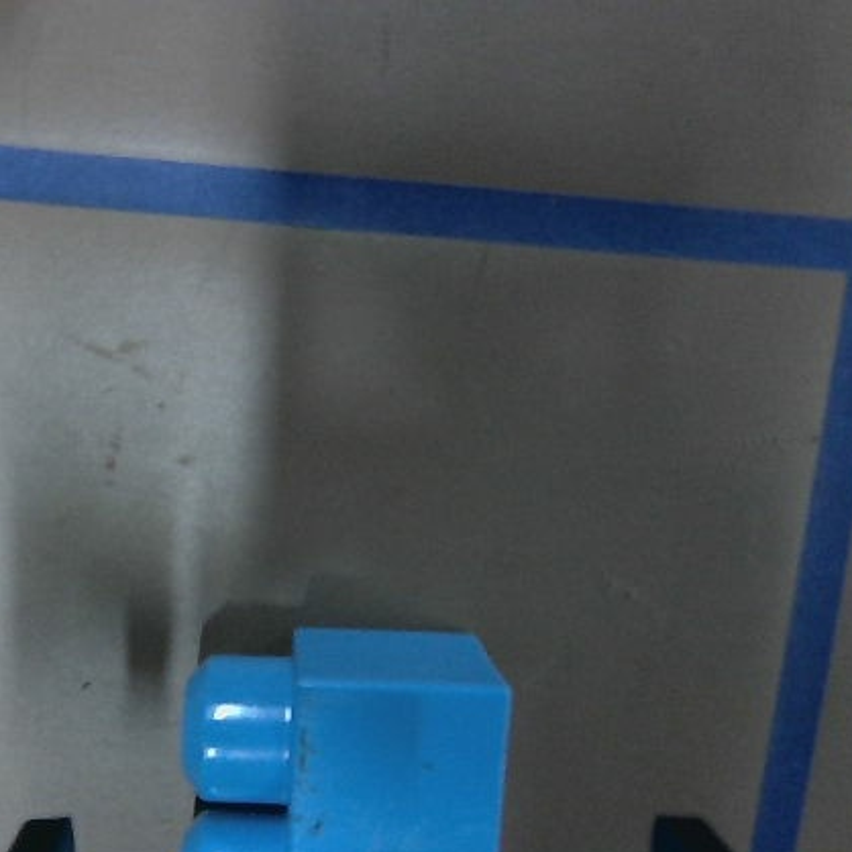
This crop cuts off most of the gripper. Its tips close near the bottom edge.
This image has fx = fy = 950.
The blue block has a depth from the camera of 6 inches.
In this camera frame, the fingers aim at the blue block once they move up.
